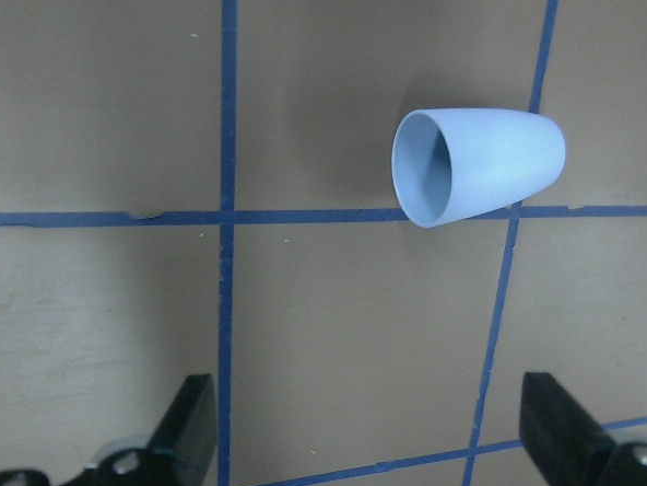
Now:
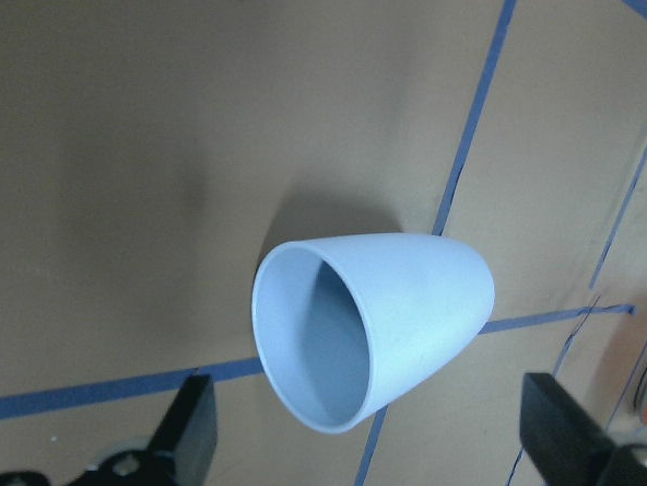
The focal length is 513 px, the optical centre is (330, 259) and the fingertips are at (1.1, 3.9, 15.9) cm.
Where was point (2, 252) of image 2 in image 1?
[259, 128]
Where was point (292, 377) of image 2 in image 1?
[416, 202]
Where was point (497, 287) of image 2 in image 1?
[603, 167]
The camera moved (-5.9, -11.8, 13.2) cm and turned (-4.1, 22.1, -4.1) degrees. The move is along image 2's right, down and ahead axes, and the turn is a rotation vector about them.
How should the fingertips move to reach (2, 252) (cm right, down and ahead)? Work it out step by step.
Match in image 1: (259, 128)
Lens distortion: small
Without the rotation = (259, 128) rotated by (4.1, -22.1, 4.1) degrees = (43, 53)
Parallax in y = 53 − 252 = -199 px
Pixels from centre = 53 − 259 = -206 px
Depth = (focal length × move down − pixels from centre × move ahead) ÷ parallax = (513 × (-11.8) − (-206) × 13.2) ÷ (-199) = (-6053.4 − (-2719.2)) ÷ (-199) = -3334.2 ÷ (-199) = 16.8 cm
Right of the camera = (x − centre x) × depth ÷ focal length = (2 − 330) × 16.8 ÷ 513 = -10.7 cm
Down from the camera = (y − centre y) × depth ÷ focal length = (252 − 259) × 16.8 ÷ 513 = -0.2 cm
Offset = (right, down, depth) − fingertips = (-10.7, -0.2, 16.8) − (1.1, 3.9, 15.9) = (-11.8, -4.1, 0.9) cm
Would the fingertips close on that exact spot? no
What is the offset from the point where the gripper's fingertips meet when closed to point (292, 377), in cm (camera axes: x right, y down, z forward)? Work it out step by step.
Match in image 1: (416, 202)
Lens distortion: small
Without the rotation = (416, 202) rotated by (4.1, -22.1, 4.1) degrees = (221, 163)
Parallax in y = 163 − 377 = -214 px
Pixels from centre = 163 − 259 = -96 px
Depth = (focal length × move down − pixels from centre × move ahead) ÷ parallax = (513 × (-11.8) − (-96) × 13.2) ÷ (-214) = (-6053.4 − (-1267.2)) ÷ (-214) = -4786.2 ÷ (-214) = 22.4 cm
Right of the camera = (x − centre x) × depth ÷ focal length = (292 − 330) × 22.4 ÷ 513 = -1.7 cm
Down from the camera = (y − centre y) × depth ÷ focal length = (377 − 259) × 22.4 ÷ 513 = 5.2 cm
Offset = (right, down, depth) − fingertips = (-1.7, 5.2, 22.4) − (1.1, 3.9, 15.9) = (-2.8, 1.3, 6.5) cm
Would the fingertips close on that exact spot? no
